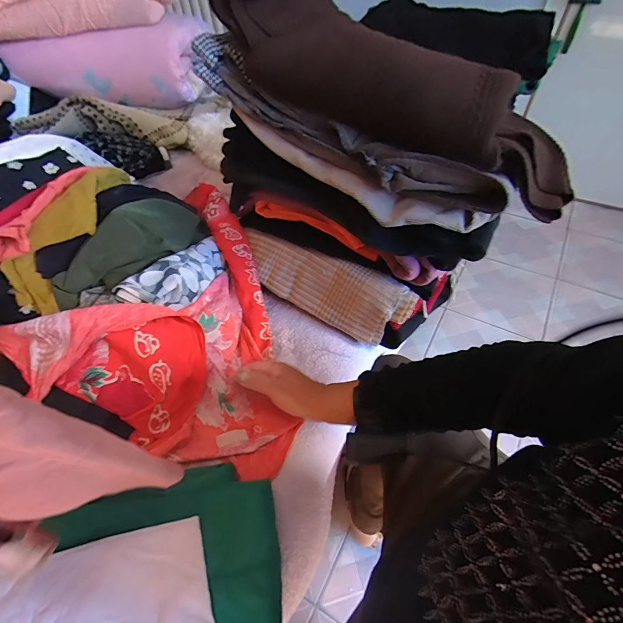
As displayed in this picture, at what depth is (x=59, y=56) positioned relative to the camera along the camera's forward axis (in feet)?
3.141

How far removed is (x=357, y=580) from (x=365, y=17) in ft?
5.023

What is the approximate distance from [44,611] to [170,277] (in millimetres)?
384

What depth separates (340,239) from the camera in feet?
1.840

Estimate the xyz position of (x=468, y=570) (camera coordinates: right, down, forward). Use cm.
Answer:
(10.8, 17.8, 24.6)

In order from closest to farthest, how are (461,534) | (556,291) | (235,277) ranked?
1. (461,534)
2. (235,277)
3. (556,291)

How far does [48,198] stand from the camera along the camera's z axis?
1.800ft

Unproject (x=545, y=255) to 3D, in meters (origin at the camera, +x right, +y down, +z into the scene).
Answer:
(0.877, -0.211, 1.341)

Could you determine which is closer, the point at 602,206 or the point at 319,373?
the point at 319,373

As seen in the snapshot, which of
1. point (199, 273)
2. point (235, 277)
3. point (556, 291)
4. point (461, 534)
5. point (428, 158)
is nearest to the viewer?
point (461, 534)

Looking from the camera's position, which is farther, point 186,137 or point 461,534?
point 186,137

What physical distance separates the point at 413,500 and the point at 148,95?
119.4 centimetres

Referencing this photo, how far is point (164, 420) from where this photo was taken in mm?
480

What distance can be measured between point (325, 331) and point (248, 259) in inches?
7.66

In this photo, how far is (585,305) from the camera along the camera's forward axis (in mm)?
1176

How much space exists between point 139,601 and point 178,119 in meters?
1.098

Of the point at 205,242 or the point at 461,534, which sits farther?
the point at 205,242

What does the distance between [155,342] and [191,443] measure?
0.480 ft

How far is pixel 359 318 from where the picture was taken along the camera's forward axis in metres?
0.569

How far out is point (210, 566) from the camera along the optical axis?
1.211 feet

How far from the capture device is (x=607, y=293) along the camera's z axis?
47.30 inches

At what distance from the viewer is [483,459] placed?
0.510 m

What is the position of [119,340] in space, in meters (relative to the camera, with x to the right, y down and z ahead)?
(-0.260, 0.039, 0.483)
